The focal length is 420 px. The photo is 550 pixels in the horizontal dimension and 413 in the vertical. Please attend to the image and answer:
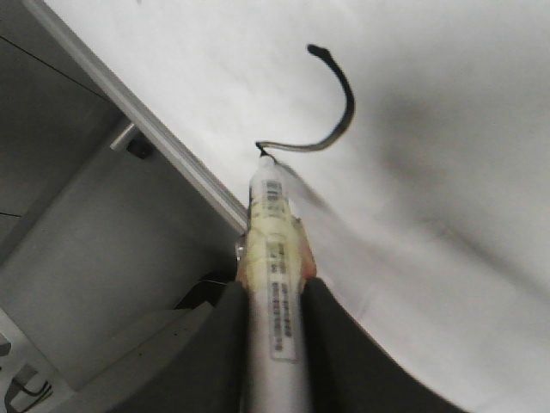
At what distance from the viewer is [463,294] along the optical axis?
135 millimetres

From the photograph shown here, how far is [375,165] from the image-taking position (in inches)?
5.19

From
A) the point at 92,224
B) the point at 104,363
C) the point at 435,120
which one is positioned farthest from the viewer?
the point at 92,224

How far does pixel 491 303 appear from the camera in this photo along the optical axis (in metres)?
0.128

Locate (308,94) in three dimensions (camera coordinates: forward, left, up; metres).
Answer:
(0.137, -0.010, 0.034)

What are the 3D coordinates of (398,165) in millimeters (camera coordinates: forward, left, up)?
(125, -36, 10)

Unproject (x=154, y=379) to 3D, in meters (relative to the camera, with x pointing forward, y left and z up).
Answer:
(0.071, 0.021, -0.030)

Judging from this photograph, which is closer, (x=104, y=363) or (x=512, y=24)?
(x=512, y=24)

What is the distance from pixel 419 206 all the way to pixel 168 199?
3.724ft

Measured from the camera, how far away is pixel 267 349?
0.304ft

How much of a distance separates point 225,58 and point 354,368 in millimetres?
121

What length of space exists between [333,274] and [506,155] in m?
0.100

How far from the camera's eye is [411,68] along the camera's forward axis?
4.15 inches

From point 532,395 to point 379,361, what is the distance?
9.6cm

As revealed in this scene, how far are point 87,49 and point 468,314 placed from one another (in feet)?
0.764

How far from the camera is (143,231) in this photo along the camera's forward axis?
121.4 centimetres

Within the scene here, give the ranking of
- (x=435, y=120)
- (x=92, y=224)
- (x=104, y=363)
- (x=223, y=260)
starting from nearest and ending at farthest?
(x=435, y=120) < (x=104, y=363) < (x=223, y=260) < (x=92, y=224)

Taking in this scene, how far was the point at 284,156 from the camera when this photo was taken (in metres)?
0.164

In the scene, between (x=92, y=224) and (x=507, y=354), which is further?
(x=92, y=224)

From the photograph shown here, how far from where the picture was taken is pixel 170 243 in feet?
3.889

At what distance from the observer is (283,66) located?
13.8 centimetres

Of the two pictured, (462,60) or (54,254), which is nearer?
(462,60)

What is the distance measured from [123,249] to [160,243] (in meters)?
0.120
